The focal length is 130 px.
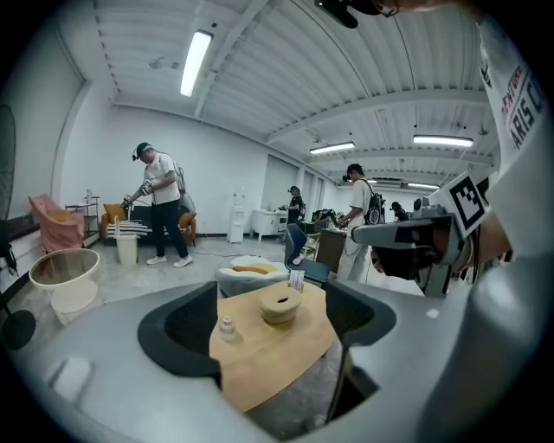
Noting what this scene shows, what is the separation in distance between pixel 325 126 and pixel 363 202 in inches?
92.34

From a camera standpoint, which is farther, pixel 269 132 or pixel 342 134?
pixel 269 132

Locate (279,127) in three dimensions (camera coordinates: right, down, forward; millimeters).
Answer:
(87, -2302, 2859)

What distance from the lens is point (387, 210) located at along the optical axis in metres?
4.739

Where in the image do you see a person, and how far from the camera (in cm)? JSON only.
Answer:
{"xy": [160, 204], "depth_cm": 126.2}

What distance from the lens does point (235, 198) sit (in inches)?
113.92

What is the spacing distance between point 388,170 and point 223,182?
5764 millimetres

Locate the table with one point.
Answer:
(267, 371)

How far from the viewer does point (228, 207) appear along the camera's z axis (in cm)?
327.9

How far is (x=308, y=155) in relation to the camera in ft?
14.338

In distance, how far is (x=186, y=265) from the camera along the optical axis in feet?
5.235

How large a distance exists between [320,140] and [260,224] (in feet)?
8.766

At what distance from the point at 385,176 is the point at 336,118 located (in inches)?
150.25

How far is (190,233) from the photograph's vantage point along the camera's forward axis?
213.3 cm

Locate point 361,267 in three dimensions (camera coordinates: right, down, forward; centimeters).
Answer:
(108.3, 61.0, 142.1)

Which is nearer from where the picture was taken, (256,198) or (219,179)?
(219,179)

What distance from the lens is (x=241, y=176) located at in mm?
3372

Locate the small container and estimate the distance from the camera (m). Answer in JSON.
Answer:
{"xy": [228, 327], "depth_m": 0.374}

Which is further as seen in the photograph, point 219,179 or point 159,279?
point 219,179

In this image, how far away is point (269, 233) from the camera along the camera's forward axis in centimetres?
373.8
